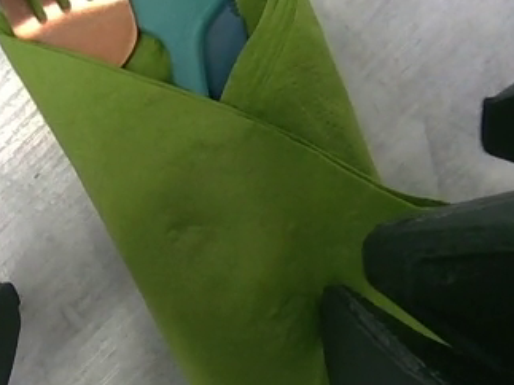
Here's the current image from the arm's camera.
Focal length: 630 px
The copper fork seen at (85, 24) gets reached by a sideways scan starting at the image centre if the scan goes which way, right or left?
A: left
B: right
A
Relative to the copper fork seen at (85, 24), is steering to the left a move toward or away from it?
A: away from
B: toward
B
